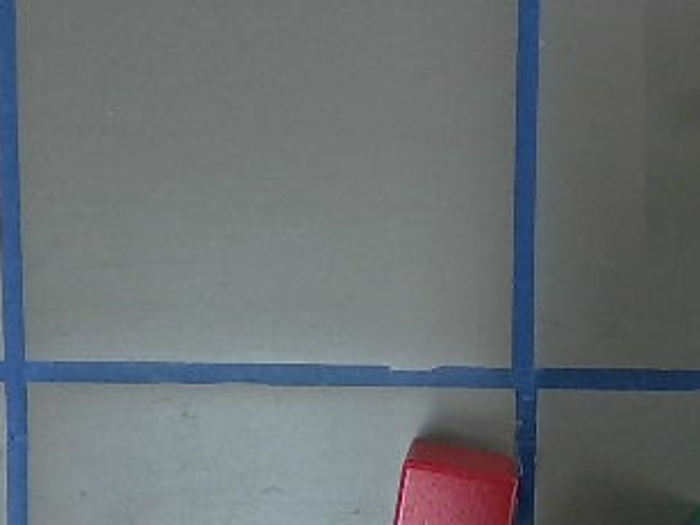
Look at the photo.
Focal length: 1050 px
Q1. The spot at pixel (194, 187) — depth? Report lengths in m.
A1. around 0.497 m

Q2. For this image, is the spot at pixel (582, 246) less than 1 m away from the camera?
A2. yes

